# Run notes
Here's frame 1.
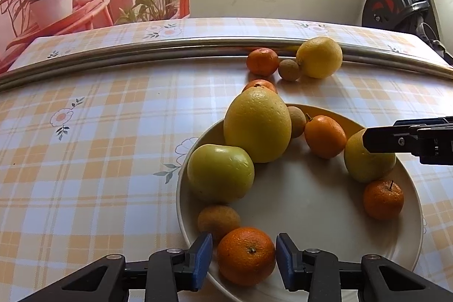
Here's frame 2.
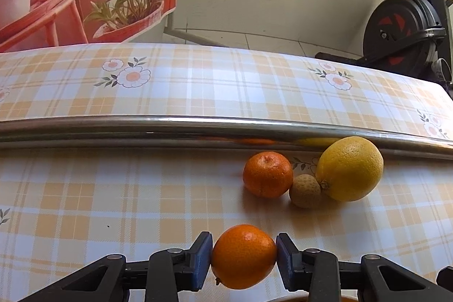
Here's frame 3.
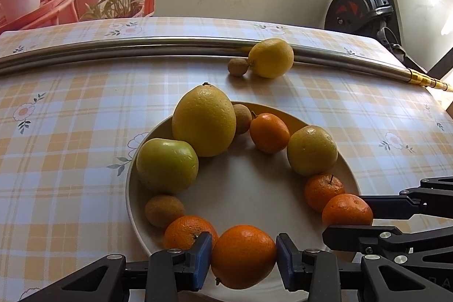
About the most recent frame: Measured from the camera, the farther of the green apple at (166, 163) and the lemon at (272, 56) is the lemon.
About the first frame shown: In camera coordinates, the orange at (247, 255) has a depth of 0.147m.
